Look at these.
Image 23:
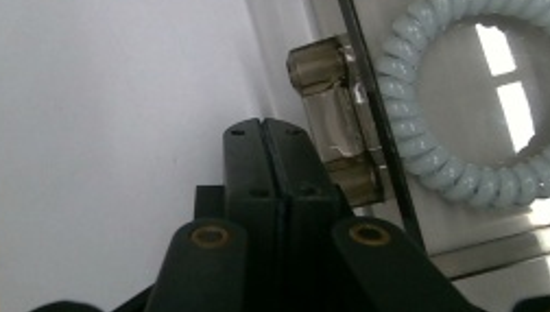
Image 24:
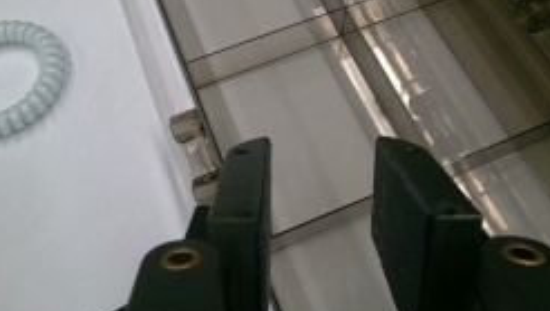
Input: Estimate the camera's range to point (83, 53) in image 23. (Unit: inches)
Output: Point (83, 53) in image 23 sits about 4.5 inches away.
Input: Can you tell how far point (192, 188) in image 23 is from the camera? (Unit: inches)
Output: 4.5 inches or so.
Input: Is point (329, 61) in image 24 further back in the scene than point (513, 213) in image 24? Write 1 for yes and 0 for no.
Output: 1
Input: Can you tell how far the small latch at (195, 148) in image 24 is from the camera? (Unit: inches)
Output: I'd say 7.2 inches.
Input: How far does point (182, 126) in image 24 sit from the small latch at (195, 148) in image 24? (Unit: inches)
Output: About 0.7 inches, straight-line.
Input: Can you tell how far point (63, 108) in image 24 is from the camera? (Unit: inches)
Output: Maybe 7.6 inches.
